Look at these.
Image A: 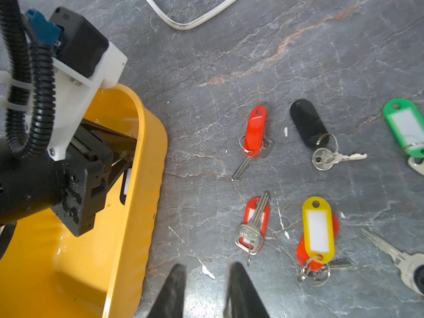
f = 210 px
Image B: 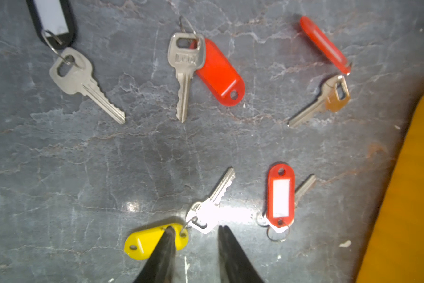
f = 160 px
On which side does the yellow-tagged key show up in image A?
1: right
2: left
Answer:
1: right
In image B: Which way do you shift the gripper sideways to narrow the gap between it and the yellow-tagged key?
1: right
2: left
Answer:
2: left
